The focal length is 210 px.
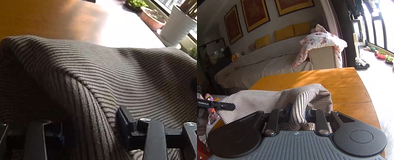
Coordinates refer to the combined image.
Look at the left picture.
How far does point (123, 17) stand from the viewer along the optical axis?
1.846 ft

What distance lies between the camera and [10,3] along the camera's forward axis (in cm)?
35.0

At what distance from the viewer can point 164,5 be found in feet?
8.354

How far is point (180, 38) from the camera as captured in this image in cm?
198.7

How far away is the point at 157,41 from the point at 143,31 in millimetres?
51

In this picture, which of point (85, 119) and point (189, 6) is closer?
point (85, 119)

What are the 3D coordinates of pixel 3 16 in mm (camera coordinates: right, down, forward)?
(-162, -105, 310)

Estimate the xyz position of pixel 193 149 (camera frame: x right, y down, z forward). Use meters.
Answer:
(0.038, 0.029, 0.074)

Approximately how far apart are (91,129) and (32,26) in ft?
0.886

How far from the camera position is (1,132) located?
84 mm

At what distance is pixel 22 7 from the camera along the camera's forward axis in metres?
0.358

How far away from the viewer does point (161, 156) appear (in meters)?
0.074

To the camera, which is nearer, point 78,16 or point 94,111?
point 94,111

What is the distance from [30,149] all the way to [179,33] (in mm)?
2120

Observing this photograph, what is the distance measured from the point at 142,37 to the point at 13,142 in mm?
478

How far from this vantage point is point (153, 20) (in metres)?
2.191

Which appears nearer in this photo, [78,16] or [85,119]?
[85,119]
